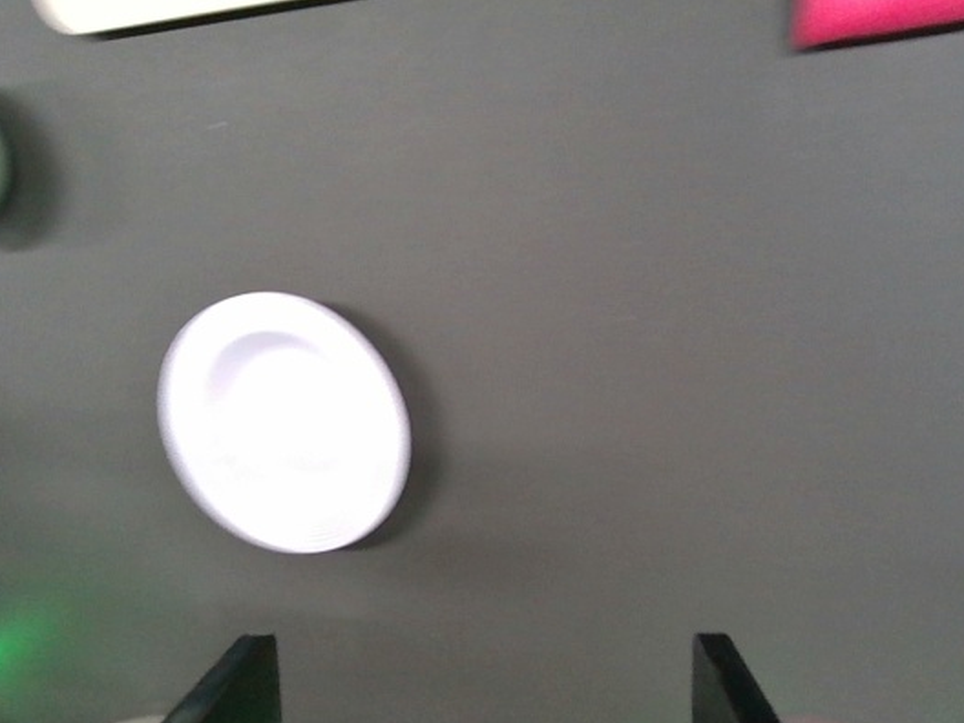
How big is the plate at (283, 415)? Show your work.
Actual size ~ 21.8 cm
Edges: (284, 294), (284, 550)
Size in pixels = 550 - 294 = 256 px
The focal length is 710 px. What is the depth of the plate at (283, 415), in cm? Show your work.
Distance from the camera = focal length * actual size / size in pixels = 710 * 21.8 / 256 = 60.5 cm
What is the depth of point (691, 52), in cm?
45.4
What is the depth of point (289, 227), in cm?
56.2
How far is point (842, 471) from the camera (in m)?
0.499
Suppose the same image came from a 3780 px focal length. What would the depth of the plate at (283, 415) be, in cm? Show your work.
Distance from the camera = focal length * actual size / size in pixels = 3780 * 21.8 / 256 = 321.9 cm
